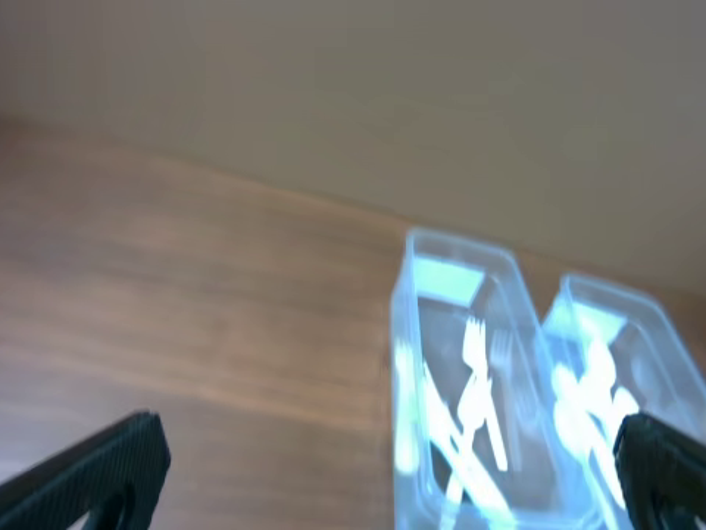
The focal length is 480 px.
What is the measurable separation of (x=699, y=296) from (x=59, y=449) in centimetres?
92.7

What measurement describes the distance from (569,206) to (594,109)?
0.499ft

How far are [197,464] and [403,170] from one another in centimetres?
47.1

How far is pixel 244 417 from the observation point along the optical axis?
0.422 m

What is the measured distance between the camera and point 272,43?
60.2cm

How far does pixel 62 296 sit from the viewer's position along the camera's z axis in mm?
479

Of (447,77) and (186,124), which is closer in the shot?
(447,77)

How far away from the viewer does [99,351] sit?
0.442 meters

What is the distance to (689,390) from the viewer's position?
0.451 metres

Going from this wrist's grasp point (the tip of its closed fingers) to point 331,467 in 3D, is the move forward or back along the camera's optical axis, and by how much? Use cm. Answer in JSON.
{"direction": "forward", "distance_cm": 30.8}

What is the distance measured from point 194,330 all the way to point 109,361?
0.078 metres

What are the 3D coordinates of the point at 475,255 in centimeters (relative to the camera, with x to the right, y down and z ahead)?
(14.3, -1.1, 54.5)

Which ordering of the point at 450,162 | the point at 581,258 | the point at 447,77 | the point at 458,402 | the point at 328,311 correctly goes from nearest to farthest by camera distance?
the point at 458,402 < the point at 328,311 < the point at 447,77 < the point at 450,162 < the point at 581,258

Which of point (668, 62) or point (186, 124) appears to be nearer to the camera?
point (668, 62)

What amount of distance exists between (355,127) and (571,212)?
0.353 metres

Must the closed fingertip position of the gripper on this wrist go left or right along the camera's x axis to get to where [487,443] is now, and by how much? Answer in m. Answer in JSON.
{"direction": "right", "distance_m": 0.123}

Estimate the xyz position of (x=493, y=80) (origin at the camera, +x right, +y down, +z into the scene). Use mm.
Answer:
(180, -237, 597)

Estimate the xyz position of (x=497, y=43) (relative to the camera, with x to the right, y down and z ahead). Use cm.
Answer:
(17.7, -27.1, 56.8)

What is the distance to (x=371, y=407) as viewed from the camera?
459 millimetres

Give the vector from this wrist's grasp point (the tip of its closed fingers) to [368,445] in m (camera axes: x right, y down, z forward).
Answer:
(0.007, 0.128, 0.333)

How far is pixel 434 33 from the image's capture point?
0.570 m

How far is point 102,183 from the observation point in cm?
63.1

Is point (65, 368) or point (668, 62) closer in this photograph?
point (65, 368)

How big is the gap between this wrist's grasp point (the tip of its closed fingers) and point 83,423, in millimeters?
376

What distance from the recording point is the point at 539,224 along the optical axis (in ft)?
2.387

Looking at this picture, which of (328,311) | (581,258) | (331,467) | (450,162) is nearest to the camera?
(331,467)

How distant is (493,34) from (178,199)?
1.467 ft
